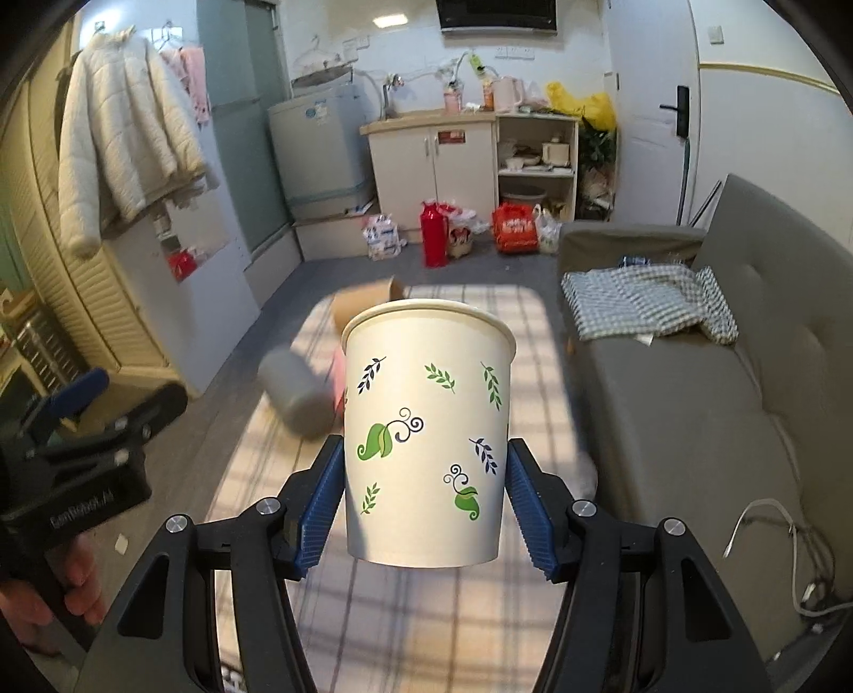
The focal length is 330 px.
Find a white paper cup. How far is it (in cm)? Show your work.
Location: (427, 364)
Opposite edges: (345, 433), (507, 433)
Span in the image = 507 − 345 = 162 px
Physical span ≈ 5.2 cm
Distance from the camera = focal length × physical span ÷ span in the image = 330 × 5.2 ÷ 162 = 10.6 cm
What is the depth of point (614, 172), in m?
1.63
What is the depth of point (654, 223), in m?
1.27
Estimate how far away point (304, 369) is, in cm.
36.2
